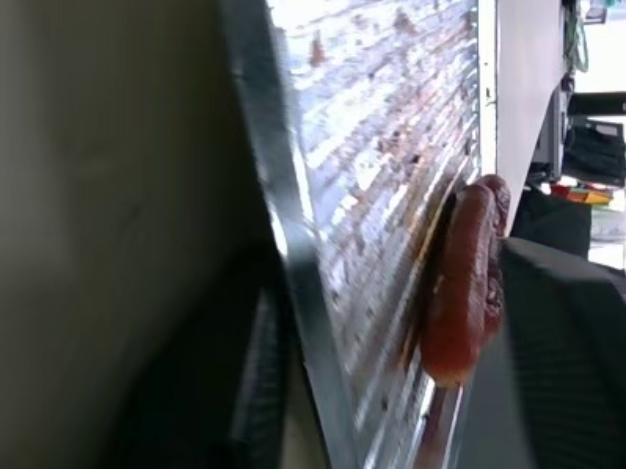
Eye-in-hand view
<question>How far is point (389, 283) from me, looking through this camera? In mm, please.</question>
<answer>139 mm</answer>
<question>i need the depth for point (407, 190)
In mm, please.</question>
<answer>151 mm</answer>
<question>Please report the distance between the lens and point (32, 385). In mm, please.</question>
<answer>66 mm</answer>
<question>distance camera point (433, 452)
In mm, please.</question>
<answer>177 mm</answer>
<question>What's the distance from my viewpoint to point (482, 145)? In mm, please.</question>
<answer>242 mm</answer>
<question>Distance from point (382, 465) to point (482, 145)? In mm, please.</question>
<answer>146 mm</answer>
